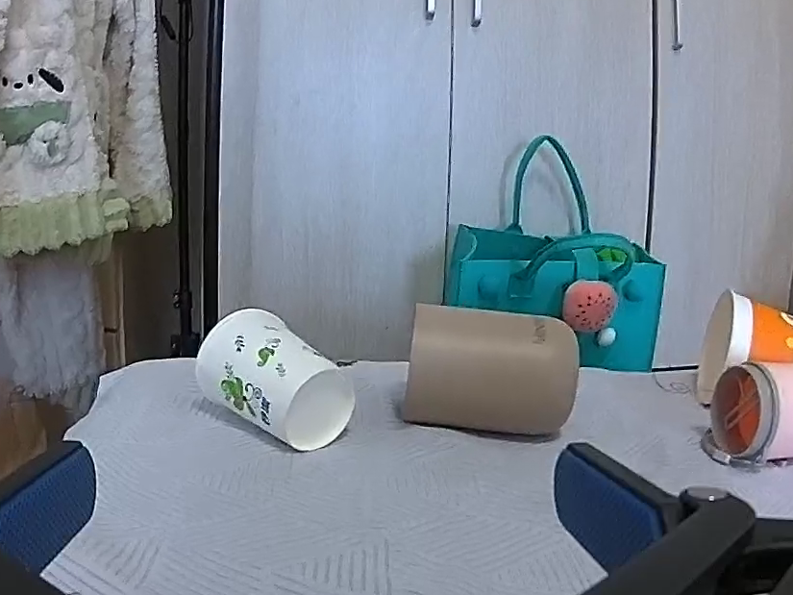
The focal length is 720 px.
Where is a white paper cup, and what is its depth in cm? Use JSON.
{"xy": [258, 370], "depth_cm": 41.1}
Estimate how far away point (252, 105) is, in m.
1.031
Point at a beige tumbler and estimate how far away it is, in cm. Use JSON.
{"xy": [482, 370], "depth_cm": 41.7}
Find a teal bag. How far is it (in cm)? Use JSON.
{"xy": [503, 271], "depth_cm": 89.3}
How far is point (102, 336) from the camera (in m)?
1.115
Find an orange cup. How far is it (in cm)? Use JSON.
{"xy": [743, 332], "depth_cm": 45.6}
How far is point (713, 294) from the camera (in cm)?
113.9
